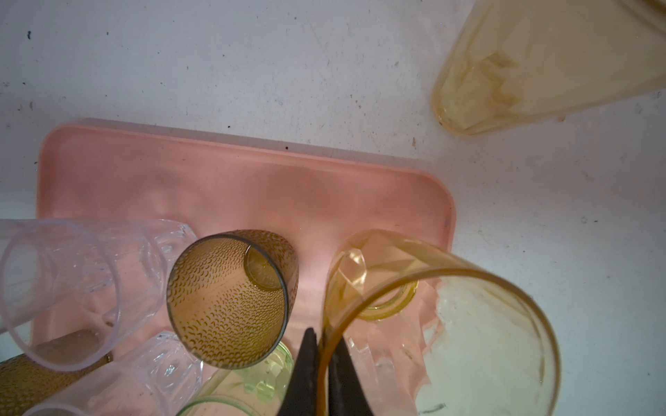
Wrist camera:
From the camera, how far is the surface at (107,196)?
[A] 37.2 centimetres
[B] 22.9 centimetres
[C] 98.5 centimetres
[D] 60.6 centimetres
B

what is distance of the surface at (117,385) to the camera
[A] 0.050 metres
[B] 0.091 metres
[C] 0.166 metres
C

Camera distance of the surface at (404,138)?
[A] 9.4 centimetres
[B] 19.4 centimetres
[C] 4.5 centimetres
B

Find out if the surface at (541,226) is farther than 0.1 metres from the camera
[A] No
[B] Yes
B

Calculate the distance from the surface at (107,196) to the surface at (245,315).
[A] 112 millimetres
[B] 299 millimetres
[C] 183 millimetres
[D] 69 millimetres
C

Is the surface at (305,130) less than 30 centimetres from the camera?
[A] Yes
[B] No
A

